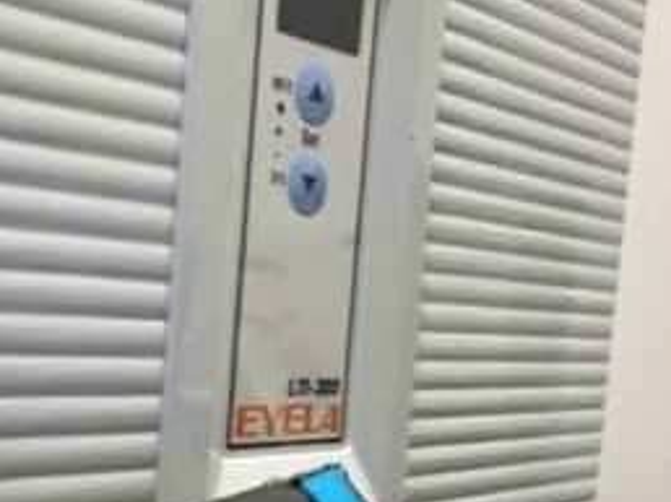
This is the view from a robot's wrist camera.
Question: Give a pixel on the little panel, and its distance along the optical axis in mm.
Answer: (x=305, y=159), 239 millimeters

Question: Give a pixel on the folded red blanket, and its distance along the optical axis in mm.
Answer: no folded red blanket visible

